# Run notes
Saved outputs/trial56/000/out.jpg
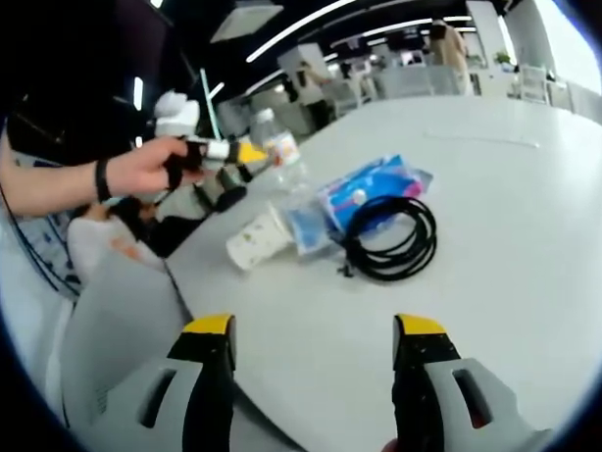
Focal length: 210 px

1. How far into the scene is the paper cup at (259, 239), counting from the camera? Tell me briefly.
Estimated at 25.8 centimeters.
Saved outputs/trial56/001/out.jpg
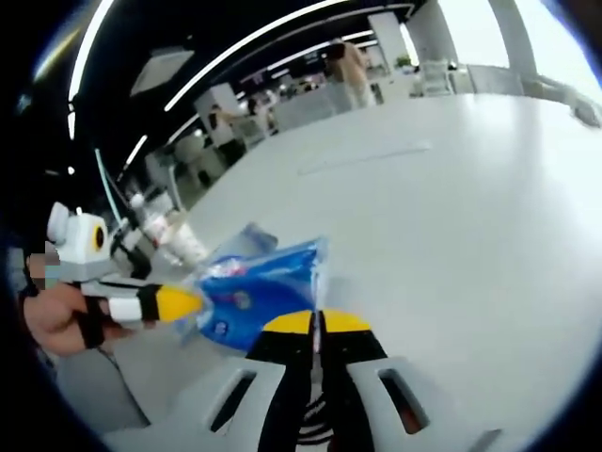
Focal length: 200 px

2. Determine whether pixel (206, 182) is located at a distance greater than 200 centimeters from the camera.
yes
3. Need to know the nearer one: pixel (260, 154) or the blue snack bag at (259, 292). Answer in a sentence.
The blue snack bag at (259, 292) sits closer.
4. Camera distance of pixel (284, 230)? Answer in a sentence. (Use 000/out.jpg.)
It's roughly 25.8 centimeters from the lens.
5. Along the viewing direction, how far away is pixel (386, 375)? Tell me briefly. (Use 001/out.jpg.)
Roughly 5.2 centimeters from the viewpoint.
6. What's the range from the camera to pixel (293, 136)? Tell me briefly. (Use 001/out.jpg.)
About 84.4 centimeters from the camera.
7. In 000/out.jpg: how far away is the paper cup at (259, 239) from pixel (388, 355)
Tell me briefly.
About 19.5 centimeters, straight-line.
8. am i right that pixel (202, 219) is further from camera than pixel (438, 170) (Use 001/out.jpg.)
yes
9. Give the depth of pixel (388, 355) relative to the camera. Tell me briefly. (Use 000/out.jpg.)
Somewhere near 13.1 centimeters.
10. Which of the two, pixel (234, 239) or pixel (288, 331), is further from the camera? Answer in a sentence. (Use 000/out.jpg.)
That would be pixel (234, 239).
